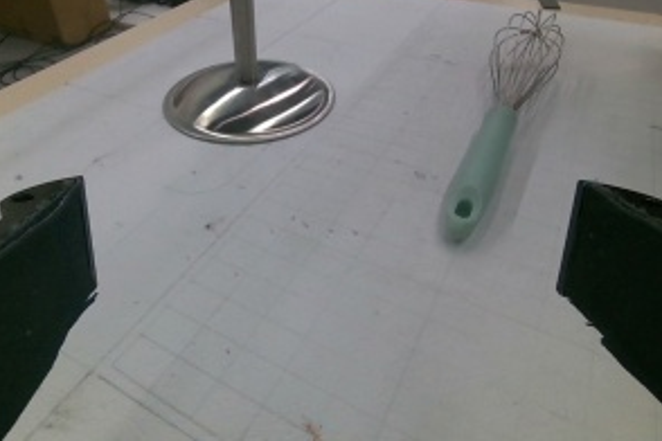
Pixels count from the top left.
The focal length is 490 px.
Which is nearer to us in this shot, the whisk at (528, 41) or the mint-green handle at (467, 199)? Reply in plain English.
For the whisk at (528, 41) versus the mint-green handle at (467, 199), closer to the camera is the mint-green handle.

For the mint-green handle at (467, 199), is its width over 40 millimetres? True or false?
false

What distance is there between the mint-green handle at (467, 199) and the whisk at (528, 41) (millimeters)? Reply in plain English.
Between the mint-green handle at (467, 199) and the whisk at (528, 41), the distance is 315 millimetres.

